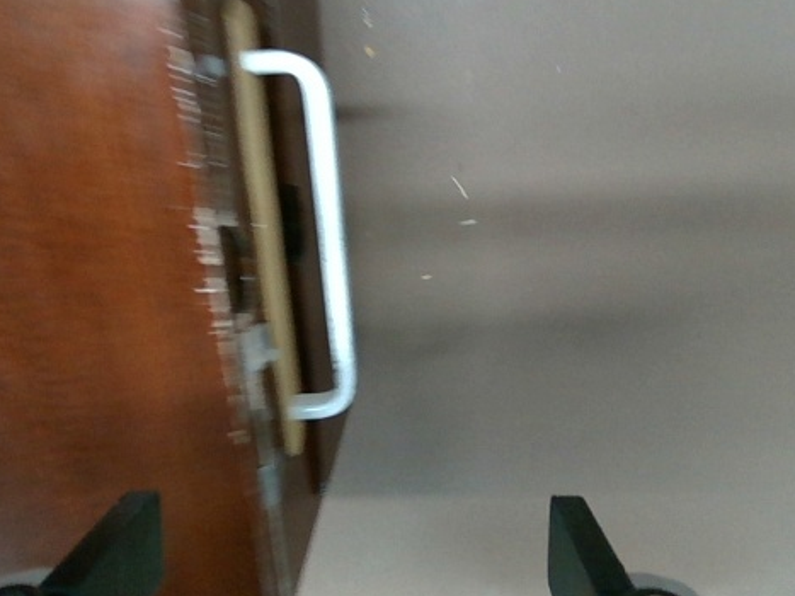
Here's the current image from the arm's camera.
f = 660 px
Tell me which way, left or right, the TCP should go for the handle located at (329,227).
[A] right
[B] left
B

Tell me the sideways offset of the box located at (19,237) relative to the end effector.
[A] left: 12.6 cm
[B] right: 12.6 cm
A

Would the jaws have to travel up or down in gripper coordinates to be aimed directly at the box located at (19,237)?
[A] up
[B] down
A

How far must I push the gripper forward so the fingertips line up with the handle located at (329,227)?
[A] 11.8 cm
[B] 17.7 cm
A

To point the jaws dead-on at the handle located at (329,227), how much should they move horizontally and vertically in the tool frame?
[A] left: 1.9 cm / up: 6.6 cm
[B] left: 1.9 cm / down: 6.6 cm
A

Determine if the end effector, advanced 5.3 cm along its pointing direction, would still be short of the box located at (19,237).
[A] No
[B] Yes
B

